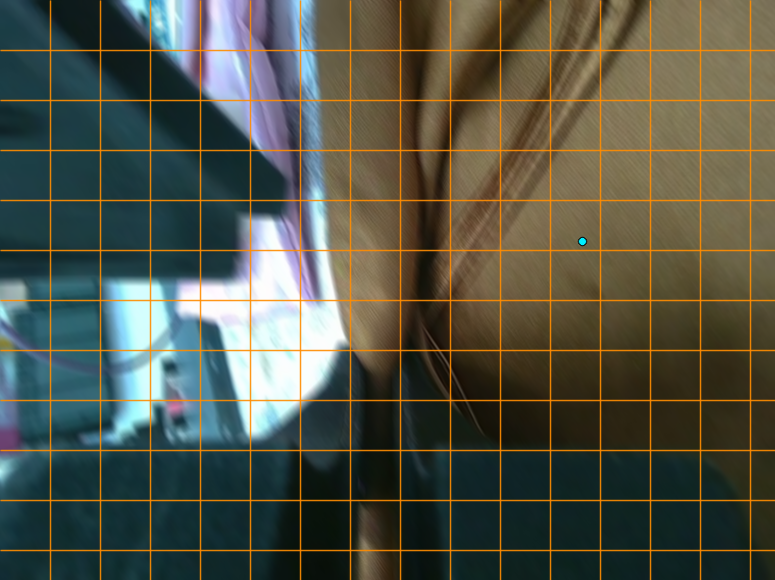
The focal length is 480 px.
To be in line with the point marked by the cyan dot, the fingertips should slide 3.9 cm to the right.
